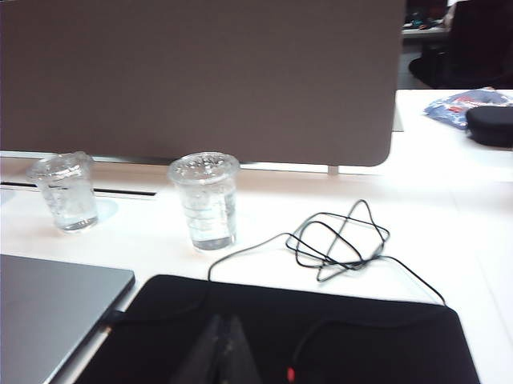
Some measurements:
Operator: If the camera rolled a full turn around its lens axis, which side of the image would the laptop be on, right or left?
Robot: left
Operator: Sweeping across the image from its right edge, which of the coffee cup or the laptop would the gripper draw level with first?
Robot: the coffee cup
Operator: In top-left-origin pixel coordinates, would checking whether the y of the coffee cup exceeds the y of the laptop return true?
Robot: no
